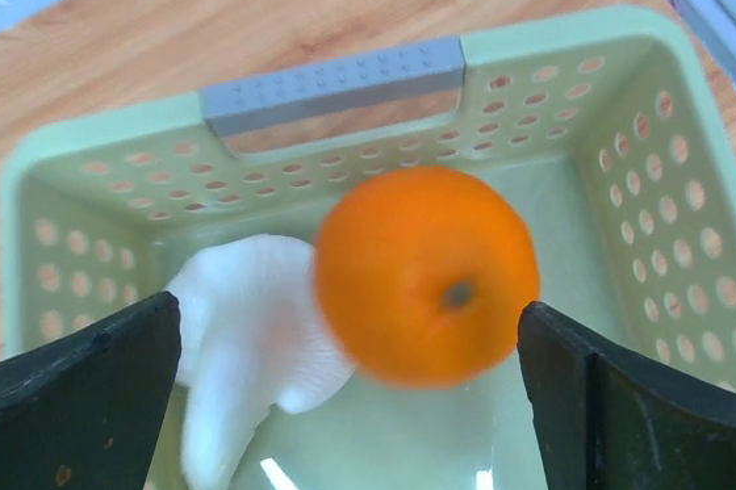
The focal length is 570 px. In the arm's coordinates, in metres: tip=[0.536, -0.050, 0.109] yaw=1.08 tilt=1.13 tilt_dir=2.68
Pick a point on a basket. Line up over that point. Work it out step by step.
Basket: pixel (661, 192)
Spot straight below the gripper: (372, 335)
Error right in the image ~ 0.100 m
Error up in the image ~ 0.041 m
Image right, in the arm's axes = (cos(yaw), sin(yaw)) = (cos(1.08), sin(1.08)) = (0.471, 0.882)
Image up, in the arm's axes = (-sin(yaw), cos(yaw)) = (-0.882, 0.471)
Move = error right * image right + error up * image up = 0.100 * (0.471, 0.882) + 0.041 * (-0.882, 0.471) = (0.011, 0.108) m
Goal = tip + move = (0.536, -0.050) + (0.011, 0.108) = (0.547, 0.058) m
Distance to move = sqrt(0.011**2 + 0.108**2) = 0.109 m
Lined up already (within 0.02 m)? 0.109 >= 0.02, so no
